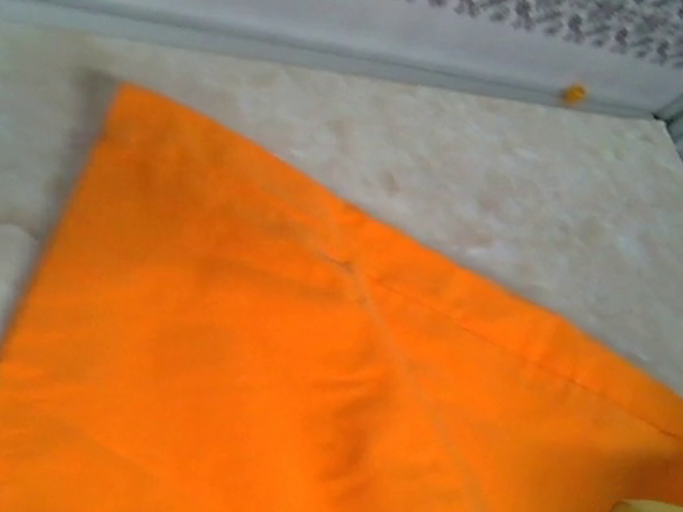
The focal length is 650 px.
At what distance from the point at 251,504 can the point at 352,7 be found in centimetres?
32.4

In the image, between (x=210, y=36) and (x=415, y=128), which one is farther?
(x=415, y=128)

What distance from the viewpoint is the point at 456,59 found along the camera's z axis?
52.1 centimetres

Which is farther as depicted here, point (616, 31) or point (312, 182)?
point (616, 31)

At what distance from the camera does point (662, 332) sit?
505 mm

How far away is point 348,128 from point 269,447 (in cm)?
21.7

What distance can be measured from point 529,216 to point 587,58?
18.6cm

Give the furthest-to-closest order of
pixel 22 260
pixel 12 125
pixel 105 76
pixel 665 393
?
pixel 665 393 > pixel 105 76 > pixel 12 125 > pixel 22 260

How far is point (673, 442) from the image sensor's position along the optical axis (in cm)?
40.3

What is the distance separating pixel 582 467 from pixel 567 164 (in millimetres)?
260

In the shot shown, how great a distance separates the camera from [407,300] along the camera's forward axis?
0.348 m

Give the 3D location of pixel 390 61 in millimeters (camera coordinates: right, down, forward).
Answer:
(35, -143, 491)

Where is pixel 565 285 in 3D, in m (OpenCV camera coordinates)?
(0.155, 0.021, 0.465)

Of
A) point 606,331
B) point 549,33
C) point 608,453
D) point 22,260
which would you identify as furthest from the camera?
point 549,33

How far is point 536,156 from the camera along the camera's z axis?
51.5 centimetres

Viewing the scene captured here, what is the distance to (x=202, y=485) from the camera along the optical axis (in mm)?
256

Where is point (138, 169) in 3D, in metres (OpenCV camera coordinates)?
(-0.098, -0.042, 0.304)

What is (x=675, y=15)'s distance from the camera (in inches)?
21.87

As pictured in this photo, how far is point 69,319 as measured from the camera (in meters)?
0.262

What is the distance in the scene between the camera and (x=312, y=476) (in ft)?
0.914

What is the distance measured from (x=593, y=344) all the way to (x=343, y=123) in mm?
200

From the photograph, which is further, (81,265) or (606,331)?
(606,331)

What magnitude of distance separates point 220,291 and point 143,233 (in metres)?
0.045
